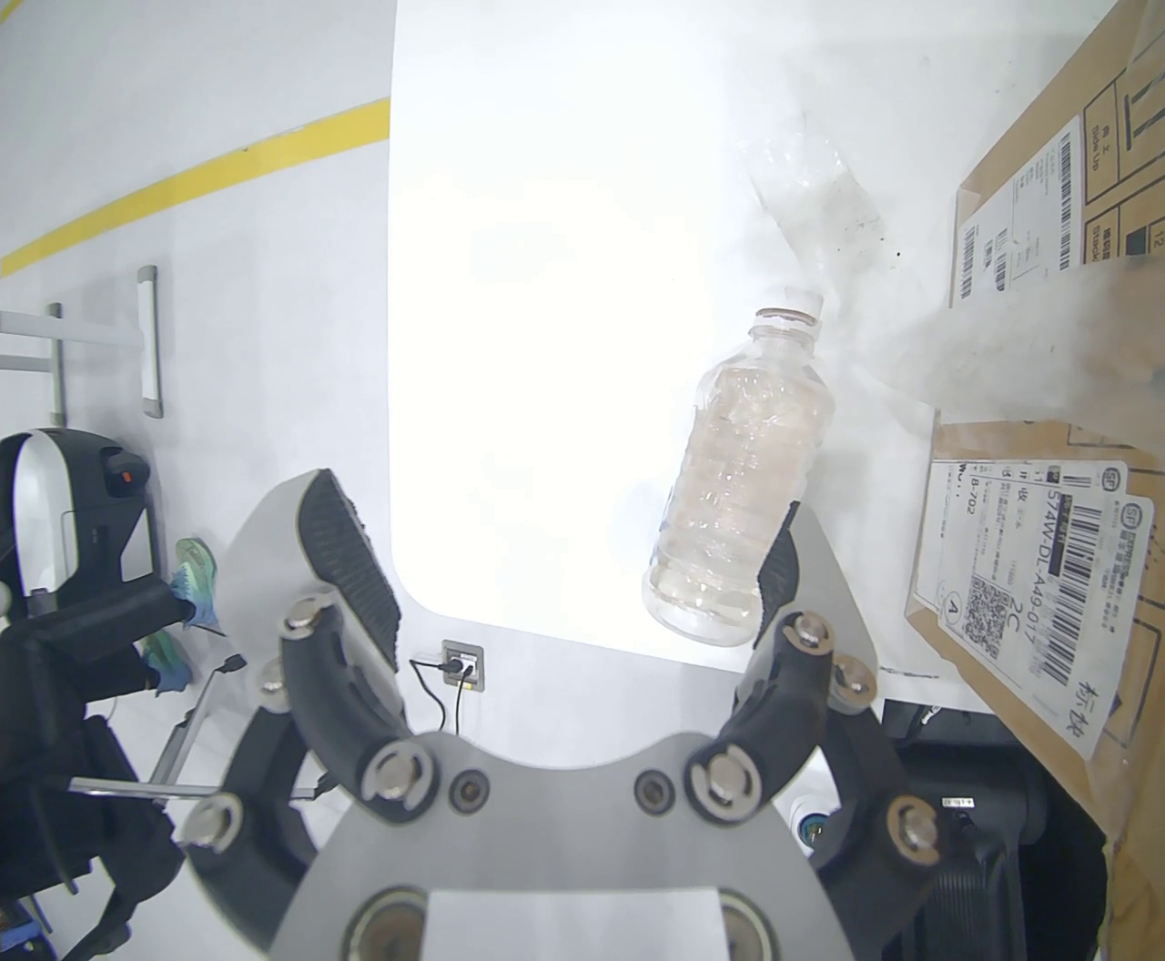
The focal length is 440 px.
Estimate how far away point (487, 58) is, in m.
0.281
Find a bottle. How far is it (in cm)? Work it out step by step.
Pixel: (762, 405)
Edges: (685, 635), (803, 291)
Apparent size = sqrt((803 - 685)^2 + (635 - 291)^2) = 364 px
Real size ≈ 17.8 cm
Depth = focal length * real size / apparent size = 440 * 17.8 / 364 = 21.5 cm
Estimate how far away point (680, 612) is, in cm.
22.4
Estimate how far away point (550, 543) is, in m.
0.304
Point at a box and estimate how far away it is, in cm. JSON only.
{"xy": [1041, 541], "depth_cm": 13.4}
